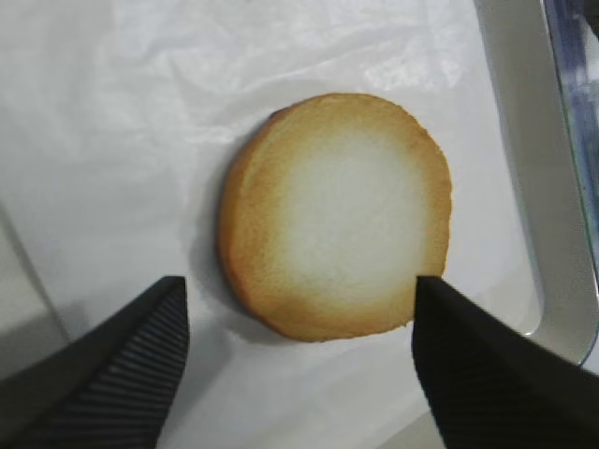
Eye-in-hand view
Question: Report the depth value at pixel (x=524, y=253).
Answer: 23.8 centimeters.

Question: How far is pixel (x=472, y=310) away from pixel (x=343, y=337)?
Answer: 8.4 centimeters.

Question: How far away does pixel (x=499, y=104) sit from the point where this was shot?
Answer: 22.1 centimeters.

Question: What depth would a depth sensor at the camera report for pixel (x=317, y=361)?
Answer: 18.9 centimeters.

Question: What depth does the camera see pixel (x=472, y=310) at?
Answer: 9.7 centimeters.

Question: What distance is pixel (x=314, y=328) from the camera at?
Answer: 16.8 centimeters.

